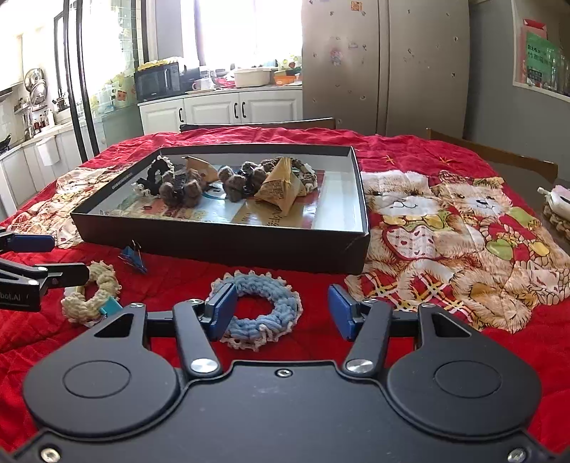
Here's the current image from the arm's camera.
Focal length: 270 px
distant one of the point at column 293, row 258, the point at column 293, row 326 ... the point at column 293, row 258
distant one of the point at column 478, row 72, the point at column 86, row 283 ... the point at column 478, row 72
distant one of the point at column 338, row 77, the point at column 117, row 65 ... the point at column 117, row 65
dist the point at column 293, row 326 to the point at column 478, row 72 ... 156.5 cm
the point at column 123, row 105 depth from viewpoint ... 173.6 cm
real distance the point at column 293, row 258 to the point at column 117, row 65 ... 235.9 cm
Distance (the point at column 86, row 283, the point at column 123, row 105) ... 217.8 cm
